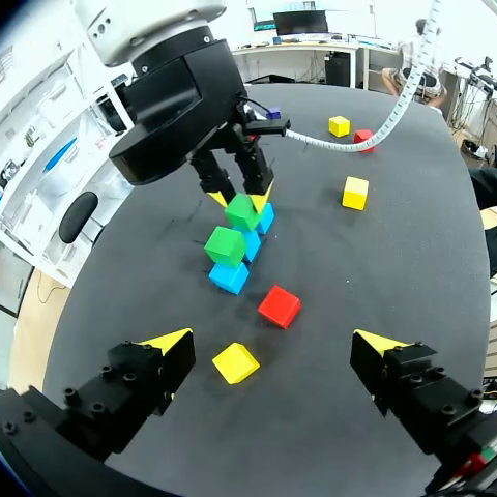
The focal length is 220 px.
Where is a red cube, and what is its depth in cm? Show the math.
Position in the image: (279, 305)
Opposite edges: (266, 297), (294, 316)
Span in pixels = √((294 - 266)² + (316 - 297)²) = 34 px
Actual span ≈ 3.3 cm
Distance = focal length × actual span / span in pixels = 220 × 3.3 / 34 = 21.4 cm
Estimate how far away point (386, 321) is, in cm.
20.4
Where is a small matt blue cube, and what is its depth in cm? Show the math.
Position in the image: (231, 279)
Opposite edges: (213, 266), (244, 282)
Span in pixels = √((244 - 213)² + (282 - 266)²) = 35 px
Actual span ≈ 3.9 cm
Distance = focal length × actual span / span in pixels = 220 × 3.9 / 35 = 24.5 cm
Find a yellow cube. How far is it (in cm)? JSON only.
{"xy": [235, 362], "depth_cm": 18.3}
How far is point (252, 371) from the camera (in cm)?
18.9
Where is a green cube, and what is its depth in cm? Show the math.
Position in the image: (226, 243)
Opposite edges: (220, 263), (231, 229)
Span in pixels = √((231 - 220)² + (263 - 229)²) = 36 px
Actual span ≈ 3.6 cm
Distance = focal length × actual span / span in pixels = 220 × 3.6 / 36 = 22.0 cm
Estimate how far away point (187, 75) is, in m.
0.09
